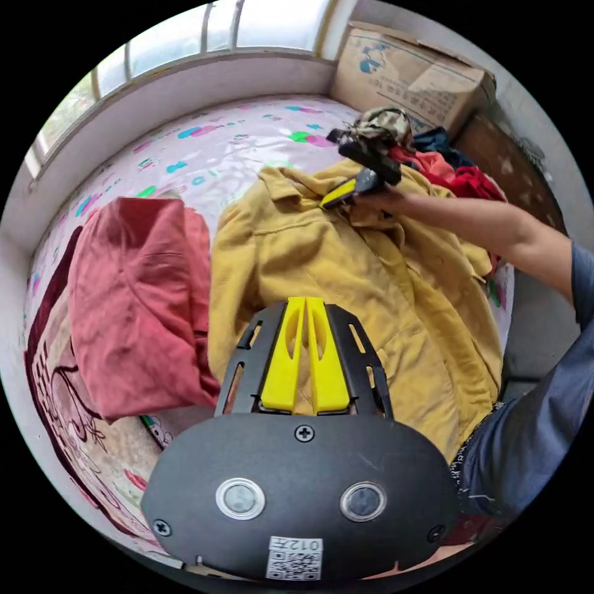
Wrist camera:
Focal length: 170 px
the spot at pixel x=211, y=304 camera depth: 20.5 centimeters
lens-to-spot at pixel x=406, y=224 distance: 33.5 centimeters
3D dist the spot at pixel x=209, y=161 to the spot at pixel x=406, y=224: 62.8 centimeters
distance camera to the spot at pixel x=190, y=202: 36.9 centimeters
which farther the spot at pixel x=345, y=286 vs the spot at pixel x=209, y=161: The spot at pixel x=209, y=161
